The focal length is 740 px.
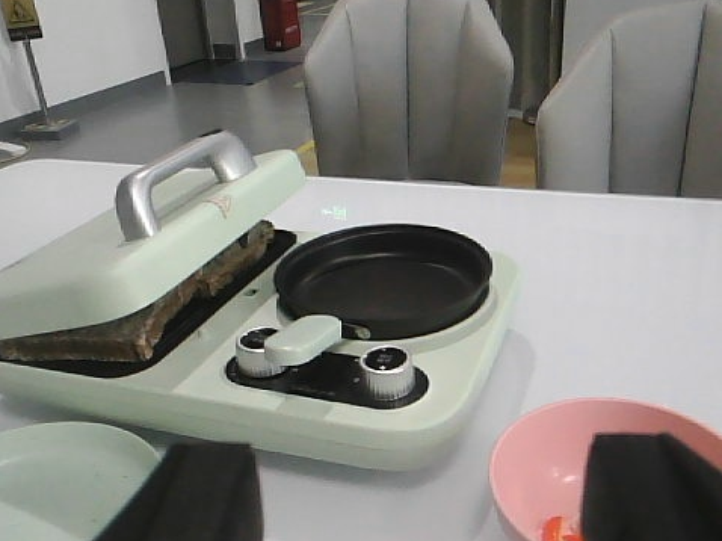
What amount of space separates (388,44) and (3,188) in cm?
100.9

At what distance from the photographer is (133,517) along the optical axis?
88 millimetres

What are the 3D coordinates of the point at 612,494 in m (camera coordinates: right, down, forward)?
(0.032, 0.029, 0.093)

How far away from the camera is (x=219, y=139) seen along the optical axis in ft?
1.834

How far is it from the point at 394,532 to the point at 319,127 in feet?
4.693

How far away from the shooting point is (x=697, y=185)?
1.246m

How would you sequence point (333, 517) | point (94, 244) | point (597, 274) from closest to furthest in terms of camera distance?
point (333, 517) → point (94, 244) → point (597, 274)

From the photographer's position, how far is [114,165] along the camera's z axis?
3.674 ft

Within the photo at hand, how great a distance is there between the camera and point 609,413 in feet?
1.374

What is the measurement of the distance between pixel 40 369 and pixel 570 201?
601 millimetres

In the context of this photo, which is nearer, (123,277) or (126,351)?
(123,277)

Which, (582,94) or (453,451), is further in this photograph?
(582,94)

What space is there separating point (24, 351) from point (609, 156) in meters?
1.038

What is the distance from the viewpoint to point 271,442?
1.492 feet

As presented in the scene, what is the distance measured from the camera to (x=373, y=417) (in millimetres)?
424

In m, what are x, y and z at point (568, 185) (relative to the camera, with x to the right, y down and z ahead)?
(0.356, -0.146, 1.262)

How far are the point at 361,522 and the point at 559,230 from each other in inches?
18.20

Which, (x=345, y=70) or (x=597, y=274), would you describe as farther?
(x=345, y=70)

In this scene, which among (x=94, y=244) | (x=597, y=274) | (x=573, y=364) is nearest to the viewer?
(x=94, y=244)

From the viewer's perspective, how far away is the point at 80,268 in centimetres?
47.1

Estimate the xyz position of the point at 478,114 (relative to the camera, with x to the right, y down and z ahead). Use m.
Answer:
(0.270, -0.360, 1.714)

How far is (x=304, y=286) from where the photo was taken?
0.583 meters

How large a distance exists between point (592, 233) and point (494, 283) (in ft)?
0.874
